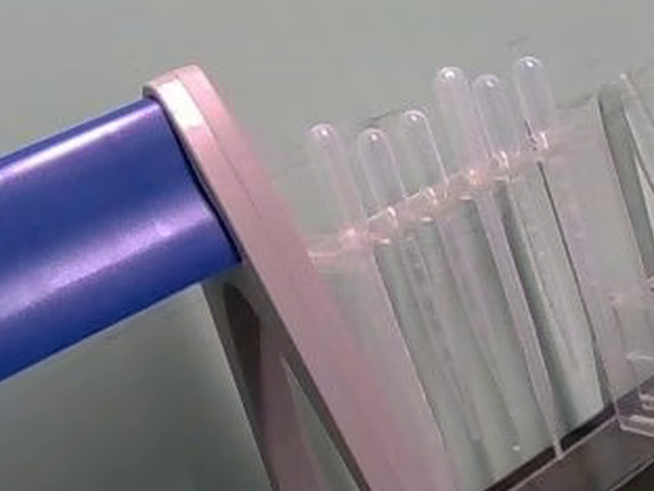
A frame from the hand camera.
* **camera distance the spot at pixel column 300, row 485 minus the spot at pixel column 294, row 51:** -69 mm
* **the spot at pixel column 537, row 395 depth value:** 567 mm
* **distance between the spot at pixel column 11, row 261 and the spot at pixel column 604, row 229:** 430 mm
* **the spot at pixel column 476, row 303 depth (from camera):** 550 mm
